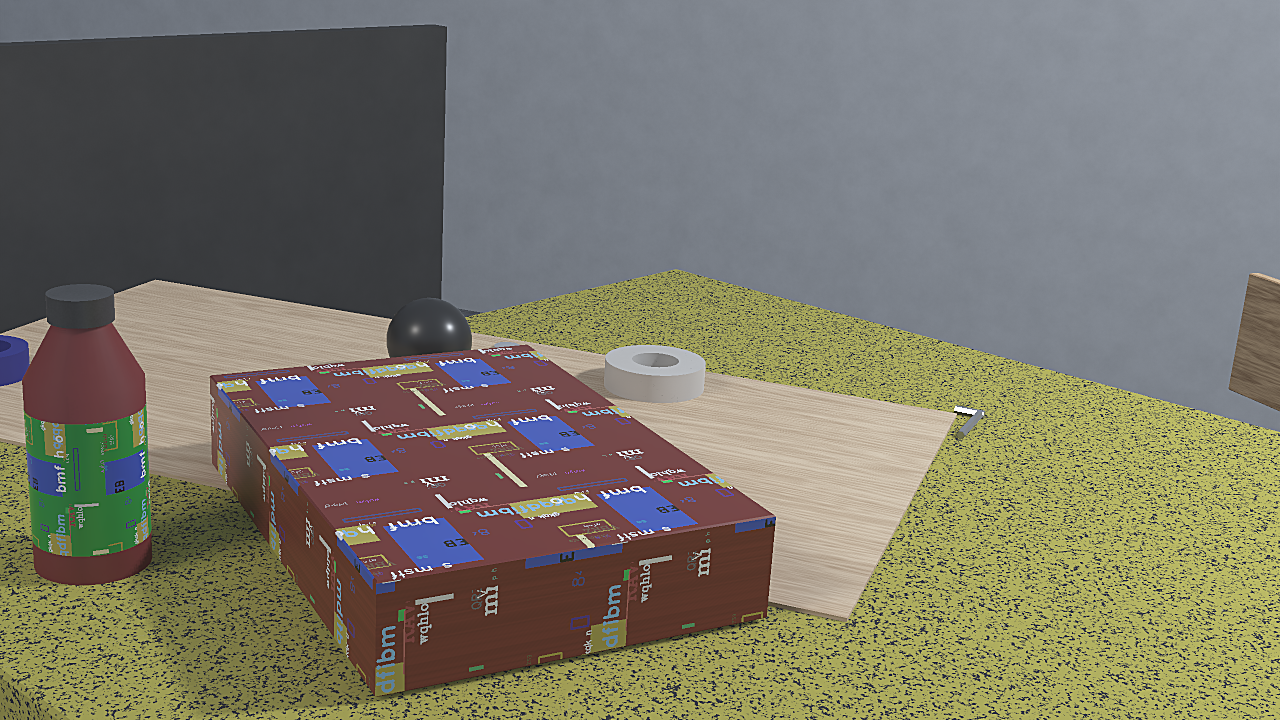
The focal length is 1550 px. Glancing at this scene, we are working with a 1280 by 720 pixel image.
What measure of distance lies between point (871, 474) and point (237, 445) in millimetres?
367

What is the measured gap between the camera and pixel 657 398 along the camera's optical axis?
1025 millimetres

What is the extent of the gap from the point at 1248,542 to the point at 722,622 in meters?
0.333

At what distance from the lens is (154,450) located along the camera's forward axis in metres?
0.895

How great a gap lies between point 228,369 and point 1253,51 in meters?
2.405

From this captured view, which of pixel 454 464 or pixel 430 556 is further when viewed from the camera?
pixel 454 464

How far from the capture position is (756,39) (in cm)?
322.7

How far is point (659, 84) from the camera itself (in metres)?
3.329

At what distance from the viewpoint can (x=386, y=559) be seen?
0.651 metres

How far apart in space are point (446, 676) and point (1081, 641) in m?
0.303

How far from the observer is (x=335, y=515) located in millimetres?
691

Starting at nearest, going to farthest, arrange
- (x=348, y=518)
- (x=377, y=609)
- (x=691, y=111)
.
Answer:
(x=377, y=609), (x=348, y=518), (x=691, y=111)

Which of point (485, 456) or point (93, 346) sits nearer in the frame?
point (93, 346)

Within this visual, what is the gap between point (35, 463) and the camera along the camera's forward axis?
2.365 ft

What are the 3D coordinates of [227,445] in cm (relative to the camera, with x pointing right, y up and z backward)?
(-22.4, -4.6, -84.1)

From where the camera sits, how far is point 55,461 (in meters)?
0.715

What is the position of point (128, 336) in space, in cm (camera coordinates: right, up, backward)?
(-36.1, 1.7, -109.6)
